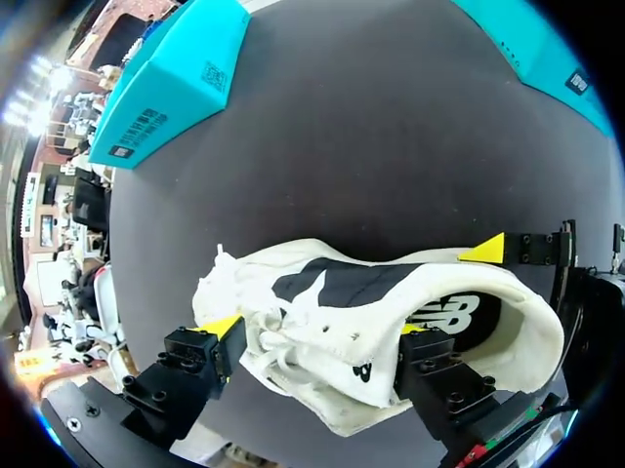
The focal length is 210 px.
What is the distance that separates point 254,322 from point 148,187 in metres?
0.379

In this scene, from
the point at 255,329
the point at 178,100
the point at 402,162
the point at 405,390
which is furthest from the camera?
the point at 178,100

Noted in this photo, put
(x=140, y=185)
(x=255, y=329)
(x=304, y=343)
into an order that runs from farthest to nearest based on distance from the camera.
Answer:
(x=140, y=185) → (x=255, y=329) → (x=304, y=343)

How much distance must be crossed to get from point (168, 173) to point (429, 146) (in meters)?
0.373

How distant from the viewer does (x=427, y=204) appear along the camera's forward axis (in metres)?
0.153

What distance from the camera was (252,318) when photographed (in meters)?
0.116

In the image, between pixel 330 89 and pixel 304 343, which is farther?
pixel 330 89

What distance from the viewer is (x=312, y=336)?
0.085 meters

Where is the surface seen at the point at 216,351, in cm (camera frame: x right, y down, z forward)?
(-4.0, 4.8, 7.3)

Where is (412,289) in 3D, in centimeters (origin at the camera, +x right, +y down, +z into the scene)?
(4.8, 2.4, 8.8)

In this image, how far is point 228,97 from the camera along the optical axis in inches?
8.98

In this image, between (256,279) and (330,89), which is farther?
(330,89)

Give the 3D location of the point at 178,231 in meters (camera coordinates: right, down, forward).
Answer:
(-0.199, -0.011, 0.265)

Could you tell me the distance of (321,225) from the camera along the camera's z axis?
186mm

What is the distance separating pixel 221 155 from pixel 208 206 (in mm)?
67

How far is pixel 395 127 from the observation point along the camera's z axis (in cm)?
15.9

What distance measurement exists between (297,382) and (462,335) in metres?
0.120

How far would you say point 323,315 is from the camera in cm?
9.1

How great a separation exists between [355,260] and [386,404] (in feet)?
0.368

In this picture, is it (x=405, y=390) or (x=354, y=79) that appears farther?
(x=354, y=79)

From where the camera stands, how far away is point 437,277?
0.290 feet

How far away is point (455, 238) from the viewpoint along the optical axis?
144 millimetres

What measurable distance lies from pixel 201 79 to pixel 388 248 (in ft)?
0.959
